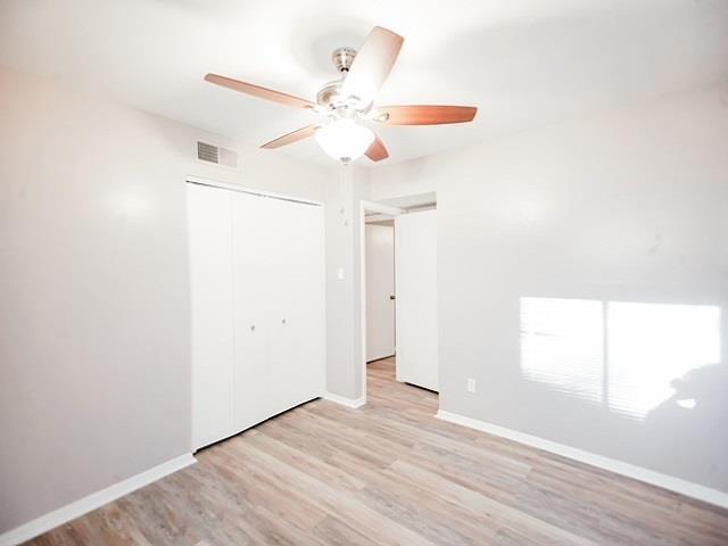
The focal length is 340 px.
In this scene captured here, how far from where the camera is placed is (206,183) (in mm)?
2580

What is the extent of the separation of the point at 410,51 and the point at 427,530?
2422 millimetres

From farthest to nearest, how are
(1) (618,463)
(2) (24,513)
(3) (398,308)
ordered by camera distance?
1. (3) (398,308)
2. (1) (618,463)
3. (2) (24,513)

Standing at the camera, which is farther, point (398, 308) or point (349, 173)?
point (398, 308)

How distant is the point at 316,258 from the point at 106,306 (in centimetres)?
183

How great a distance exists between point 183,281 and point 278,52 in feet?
5.31

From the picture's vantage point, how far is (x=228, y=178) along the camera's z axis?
270 centimetres

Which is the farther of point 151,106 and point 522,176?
point 522,176

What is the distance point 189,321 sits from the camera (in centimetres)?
245

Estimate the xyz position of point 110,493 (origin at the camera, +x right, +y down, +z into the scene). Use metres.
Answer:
(-1.53, 1.33, 2.05)

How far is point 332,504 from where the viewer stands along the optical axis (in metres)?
2.00

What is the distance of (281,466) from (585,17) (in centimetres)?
301

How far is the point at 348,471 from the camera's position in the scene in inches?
91.2

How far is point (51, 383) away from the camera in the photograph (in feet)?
6.14

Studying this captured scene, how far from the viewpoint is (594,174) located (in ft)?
7.67

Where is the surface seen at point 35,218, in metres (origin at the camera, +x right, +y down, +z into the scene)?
(-1.76, -0.29, 1.82)

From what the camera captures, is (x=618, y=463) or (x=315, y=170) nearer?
(x=618, y=463)

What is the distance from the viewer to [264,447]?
103 inches

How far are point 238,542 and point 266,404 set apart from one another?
1.34 m

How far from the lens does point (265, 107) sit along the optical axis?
2182 mm

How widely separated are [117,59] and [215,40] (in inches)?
22.0

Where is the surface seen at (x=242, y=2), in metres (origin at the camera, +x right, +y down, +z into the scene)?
(-0.48, -1.06, 1.34)

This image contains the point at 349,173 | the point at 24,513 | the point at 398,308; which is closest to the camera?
the point at 24,513
